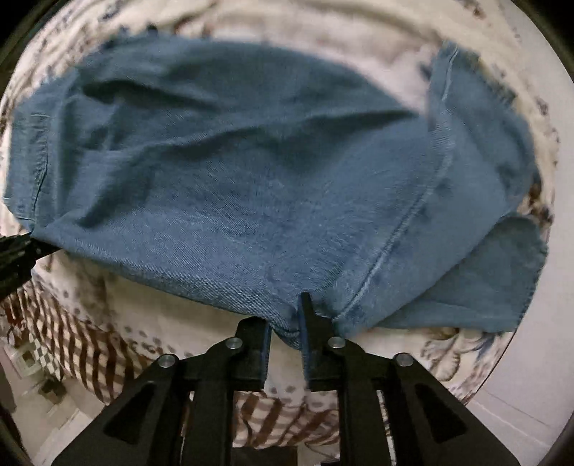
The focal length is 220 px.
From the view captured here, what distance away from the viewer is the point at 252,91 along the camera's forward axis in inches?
4.28

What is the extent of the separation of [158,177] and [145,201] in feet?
0.052

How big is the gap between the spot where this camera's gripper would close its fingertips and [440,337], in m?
0.129

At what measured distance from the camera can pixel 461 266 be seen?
121 millimetres

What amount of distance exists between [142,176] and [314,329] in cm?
12.4

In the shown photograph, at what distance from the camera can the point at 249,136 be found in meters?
0.112

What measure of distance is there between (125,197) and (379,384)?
15.8cm

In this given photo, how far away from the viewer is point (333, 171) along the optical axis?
117 millimetres

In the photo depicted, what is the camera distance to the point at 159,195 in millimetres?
111

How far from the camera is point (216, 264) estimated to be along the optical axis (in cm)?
9.9

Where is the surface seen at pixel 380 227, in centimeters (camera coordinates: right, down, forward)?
(4.7, -0.7, 10.4)

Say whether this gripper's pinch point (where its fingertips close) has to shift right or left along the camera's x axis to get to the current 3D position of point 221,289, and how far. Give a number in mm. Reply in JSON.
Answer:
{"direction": "left", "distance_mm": 29}

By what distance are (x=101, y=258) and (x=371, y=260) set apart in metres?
0.147

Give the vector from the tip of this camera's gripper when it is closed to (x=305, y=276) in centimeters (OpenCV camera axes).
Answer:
(0.8, -2.0, -2.4)

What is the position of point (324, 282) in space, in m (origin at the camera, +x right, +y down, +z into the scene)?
(0.018, 0.019, 0.105)

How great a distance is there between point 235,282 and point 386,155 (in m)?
0.107

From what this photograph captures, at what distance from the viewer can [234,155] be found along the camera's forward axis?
0.114 m

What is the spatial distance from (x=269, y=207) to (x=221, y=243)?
31 millimetres

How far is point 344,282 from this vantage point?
10.2cm

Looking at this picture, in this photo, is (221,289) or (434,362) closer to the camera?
(221,289)

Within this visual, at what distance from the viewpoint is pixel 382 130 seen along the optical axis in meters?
0.117

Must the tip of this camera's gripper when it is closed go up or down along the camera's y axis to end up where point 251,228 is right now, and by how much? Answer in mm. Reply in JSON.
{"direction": "up", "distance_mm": 44}

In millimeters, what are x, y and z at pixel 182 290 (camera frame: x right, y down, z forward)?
(-48, 22, 92)
